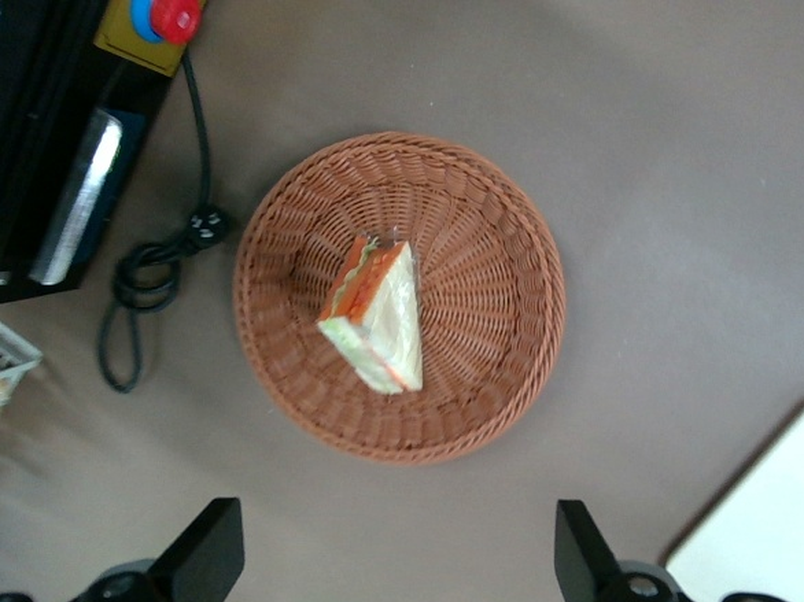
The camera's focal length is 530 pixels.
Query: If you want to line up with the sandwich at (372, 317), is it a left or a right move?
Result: left
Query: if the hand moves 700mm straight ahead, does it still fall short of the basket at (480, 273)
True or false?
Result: false
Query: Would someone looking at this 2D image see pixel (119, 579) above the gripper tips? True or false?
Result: false
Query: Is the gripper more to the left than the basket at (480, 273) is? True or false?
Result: true
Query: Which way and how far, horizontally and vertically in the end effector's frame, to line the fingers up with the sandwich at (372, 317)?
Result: left: 3.8cm, up: 2.7cm
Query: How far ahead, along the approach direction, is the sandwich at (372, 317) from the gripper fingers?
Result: 23.9cm
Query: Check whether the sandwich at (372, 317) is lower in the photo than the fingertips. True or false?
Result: false
